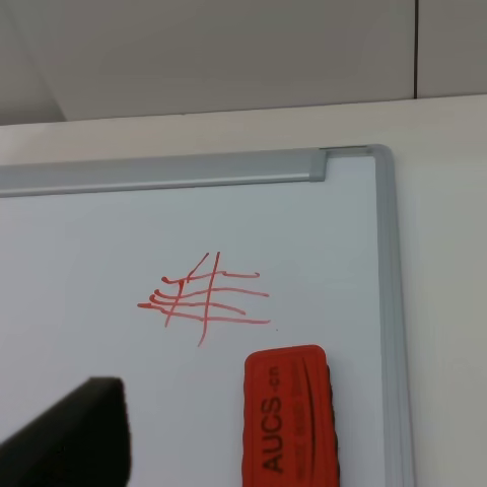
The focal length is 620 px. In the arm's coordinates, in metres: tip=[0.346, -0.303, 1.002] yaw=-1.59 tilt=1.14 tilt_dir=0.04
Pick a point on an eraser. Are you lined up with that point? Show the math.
Eraser: pixel (285, 415)
Going straight down, the gripper lands: below the image
Gap right in the image ≈ -0.049 m
Gap up in the image ≈ 0.127 m
Image right, in the arm's axes = (cos(yaw), sin(yaw)) = (cos(-1.59), sin(-1.59)) = (-0.019, -1.000)
Image up, in the arm's axes = (-sin(yaw), cos(yaw)) = (1.000, -0.019)
Move = gap right × image right + gap up × image up = -0.049 × (-0.019, -1.000) + 0.127 × (1.000, -0.019) = (0.128, 0.047) m
New position = tip + move = (0.346, -0.303) + (0.128, 0.047) = (0.474, -0.256) m
Length of the move = √(0.128² + 0.047²) = 0.136 m
Lined up (within 0.02 m)? 0.136 ≥ 0.02, so no
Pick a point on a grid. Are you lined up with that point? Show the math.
Grid: pixel (207, 296)
Going straight down, the gripper lands: below the image
Gap right in the image ≈ -0.121 m
Gap up in the image ≈ 0.252 m
Image right, in the arm's axes = (cos(yaw), sin(yaw)) = (cos(-1.59), sin(-1.59)) = (-0.019, -1.000)
Image up, in the arm's axes = (-sin(yaw), cos(yaw)) = (1.000, -0.019)
Move = gap right × image right + gap up × image up = -0.121 × (-0.019, -1.000) + 0.252 × (1.000, -0.019) = (0.254, 0.116) m
New position = tip + move = (0.346, -0.303) + (0.254, 0.116) = (0.600, -0.187) m
Length of the move = √(0.254² + 0.116²) = 0.279 m
Lined up (within 0.02 m)? 0.279 ≥ 0.02, so no
